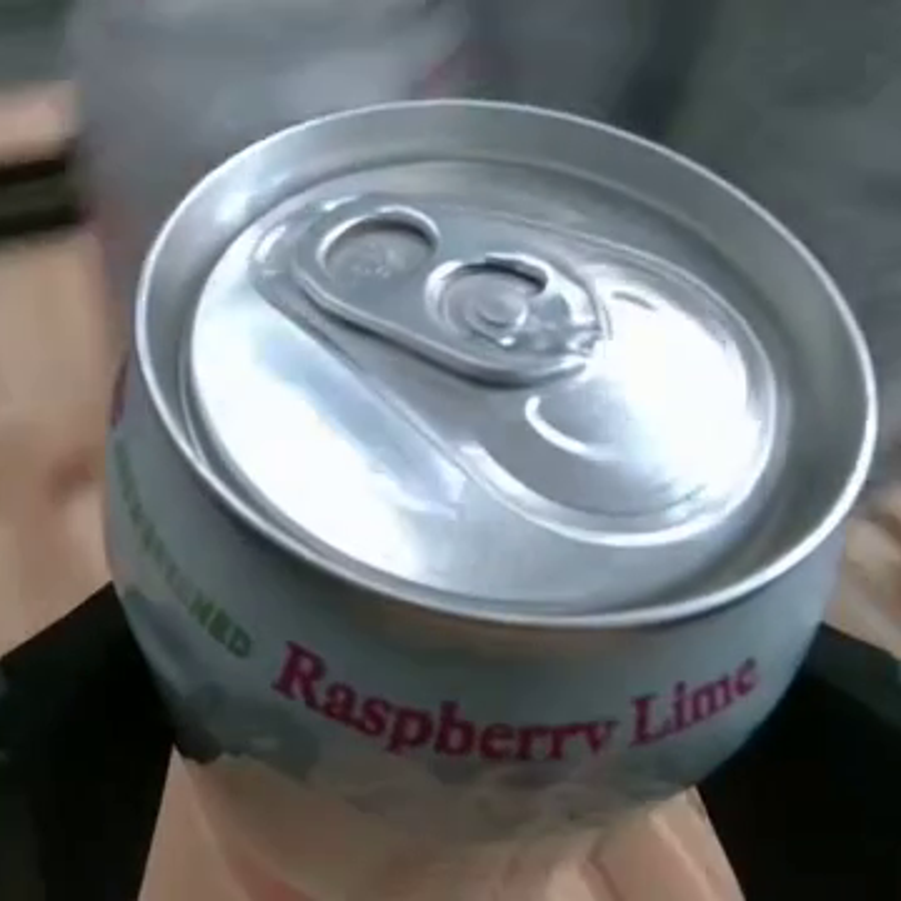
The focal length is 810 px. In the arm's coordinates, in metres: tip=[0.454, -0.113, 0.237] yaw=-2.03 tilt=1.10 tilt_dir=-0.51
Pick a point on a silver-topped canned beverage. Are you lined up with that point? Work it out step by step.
Silver-topped canned beverage: at (491, 434)
Going straight down, the gripper lands at: (439, 587)
Offset right in the image ≈ -0.006 m (measured parallel to the ground, though from here the point appears right of the landing spot)
Offset up in the image ≈ -0.020 m (measured parallel to the ground, though from here the point appears above the landing spot)
Image right, in the arm's axes = (cos(yaw), sin(yaw)) = (cos(-2.03), sin(-2.03)) = (-0.443, -0.896)
Image up, in the arm's axes = (-sin(yaw), cos(yaw)) = (0.896, -0.443)
Move = offset right × image right + offset up × image up = -0.006 × (-0.443, -0.896) + (-0.020) × (0.896, -0.443) = (-0.015, 0.014) m
Goal = tip + move = (0.454, -0.113) + (-0.015, 0.014) = (0.439, -0.099) m
Distance to move = √((-0.015)² + 0.014²) = 0.021 m
Lined up (within 0.02 m)? 0.021 ≥ 0.02, so no
